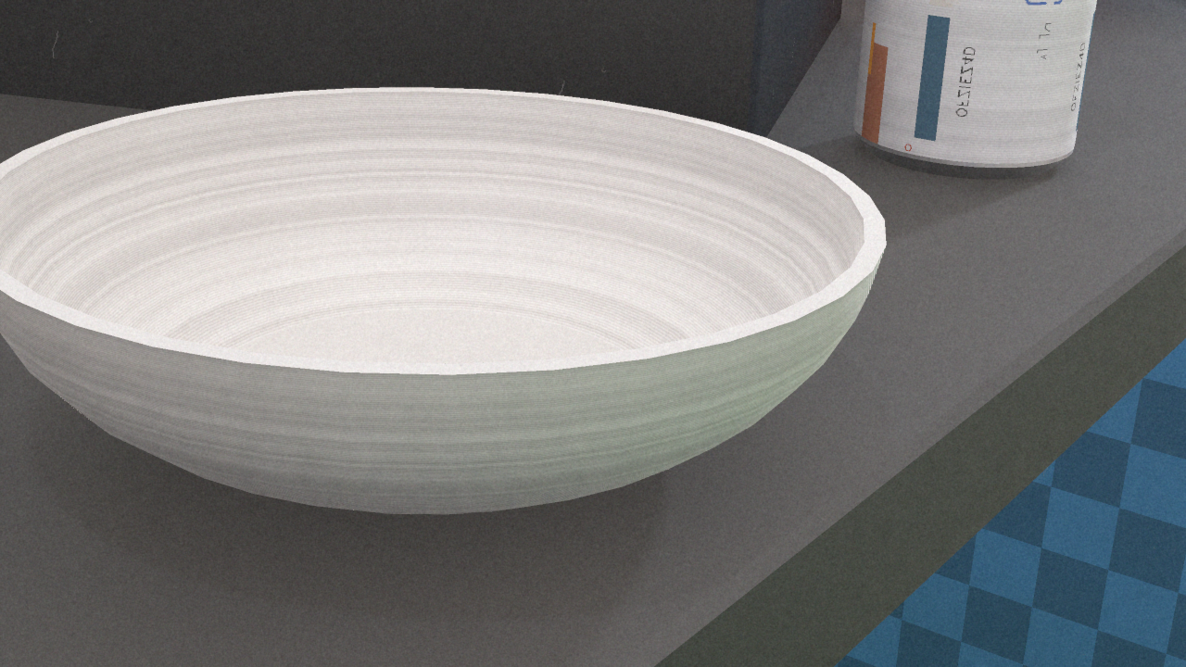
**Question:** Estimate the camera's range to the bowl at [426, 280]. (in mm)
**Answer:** 290 millimeters

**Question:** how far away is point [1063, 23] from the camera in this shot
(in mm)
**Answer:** 374 millimeters

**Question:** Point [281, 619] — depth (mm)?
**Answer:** 200 millimeters

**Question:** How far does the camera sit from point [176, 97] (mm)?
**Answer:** 413 millimeters

